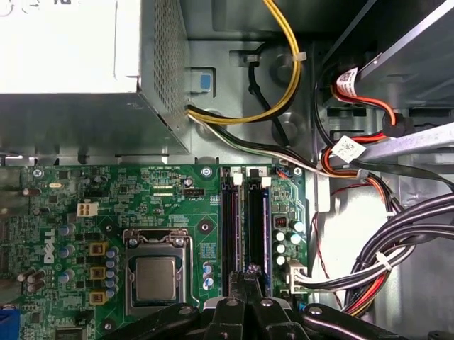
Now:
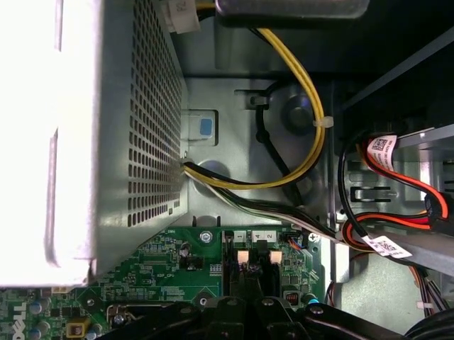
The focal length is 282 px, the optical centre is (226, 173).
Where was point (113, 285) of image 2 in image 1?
[127, 213]
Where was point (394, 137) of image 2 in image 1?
[356, 69]
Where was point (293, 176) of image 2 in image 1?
[276, 107]
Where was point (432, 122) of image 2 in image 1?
[381, 49]
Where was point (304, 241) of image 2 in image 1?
[290, 173]
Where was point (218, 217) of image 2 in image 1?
[217, 158]
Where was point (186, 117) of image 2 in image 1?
[188, 74]
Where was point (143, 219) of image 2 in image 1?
[161, 100]
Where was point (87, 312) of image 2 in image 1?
[106, 236]
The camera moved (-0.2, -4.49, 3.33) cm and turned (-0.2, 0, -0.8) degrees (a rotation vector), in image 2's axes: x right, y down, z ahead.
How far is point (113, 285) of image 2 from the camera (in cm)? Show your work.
In image 1: (127, 213)
Lens distortion: small
With the camera's turn undone = (127, 213) rotated by (0.2, 0, 0.8) degrees = (127, 211)
Shift in y = 211 − 285 = -74 px
Pixels from centre = 211 − 173 = 38 px
Depth = (focal length × move down − pixels from centre × move ahead) ÷ shift = (282 × (-4.49) − 38 × 3.33) ÷ (-74) = (-1266.18 − 126.54) ÷ (-74) = -1392.72 ÷ (-74) = 18.8 cm
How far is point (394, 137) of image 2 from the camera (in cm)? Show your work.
In image 1: (356, 69)
Lens distortion: small
With the camera's turn undone = (356, 69) rotated by (0.2, 0, 0.8) degrees = (358, 70)
Shift in y = 70 − 137 = -67 px
Pixels from centre = 70 − 173 = -103 px
Depth = (focal length × move down − pixels from centre × move ahead) ÷ shift = (282 × (-4.49) − (-103) × 3.33) ÷ (-67) = (-1266.18 − (-342.99)) ÷ (-67) = -923.19 ÷ (-67) = 13.8 cm
